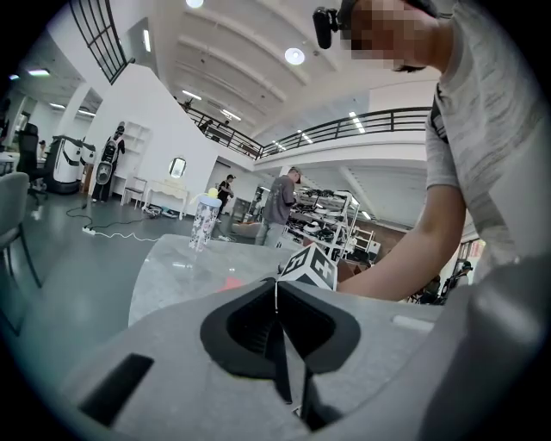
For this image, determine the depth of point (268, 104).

~4359mm

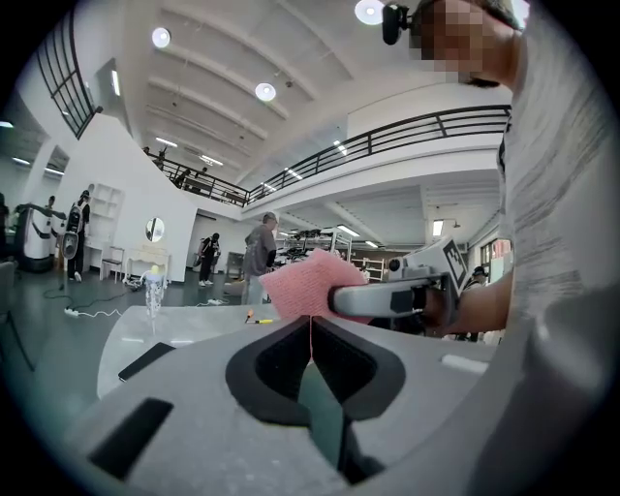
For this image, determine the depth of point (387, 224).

~4178mm

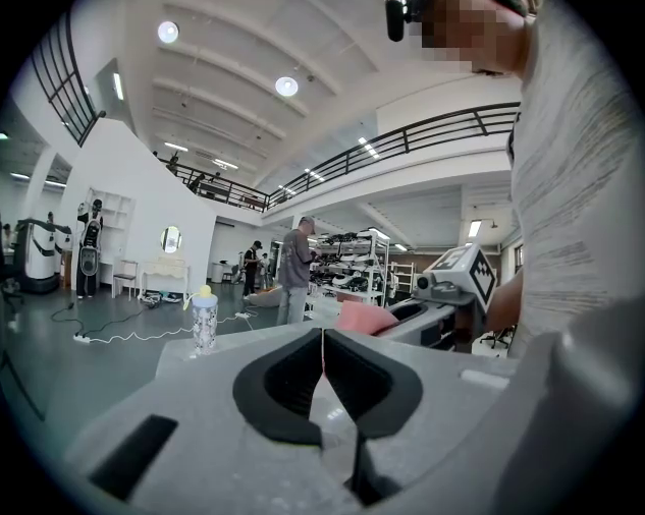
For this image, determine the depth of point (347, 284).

~2735mm

